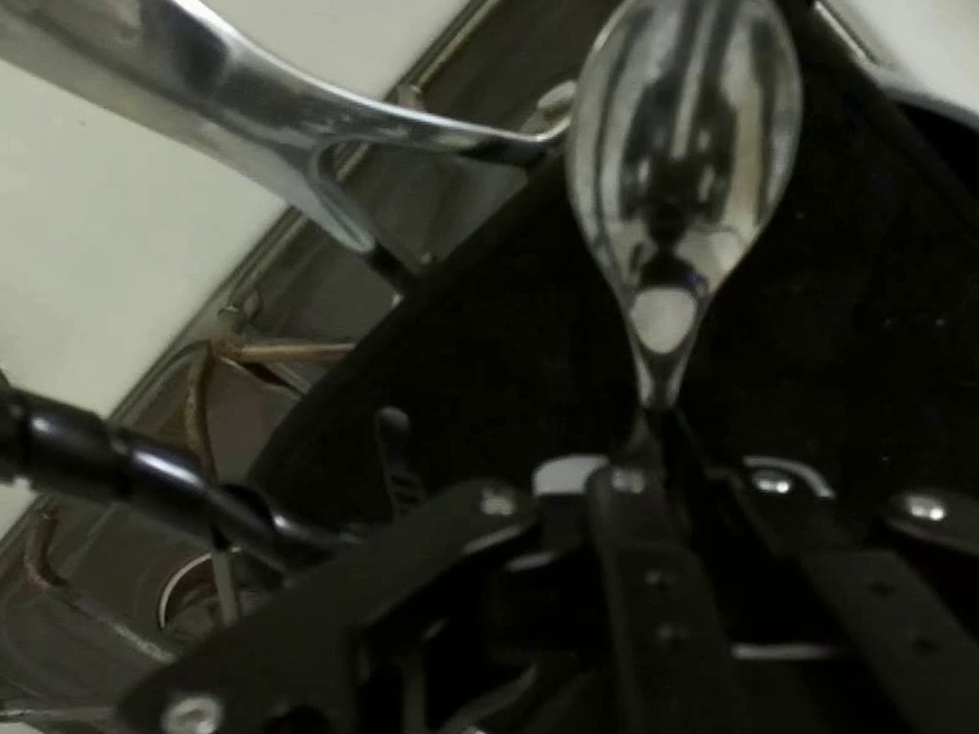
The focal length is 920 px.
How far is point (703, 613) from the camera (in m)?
0.09
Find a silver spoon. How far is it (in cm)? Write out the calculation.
Pixel: (685, 113)
Endpoints: (570, 129), (764, 226)
Apparent size = √((764 - 570)² + (226 - 129)²) = 217 px
Real size ≈ 3.4 cm
Distance from the camera = focal length · real size / apparent size = 920 · 3.4 / 217 = 14.4 cm
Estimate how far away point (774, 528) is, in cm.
11.5
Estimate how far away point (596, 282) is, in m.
0.20
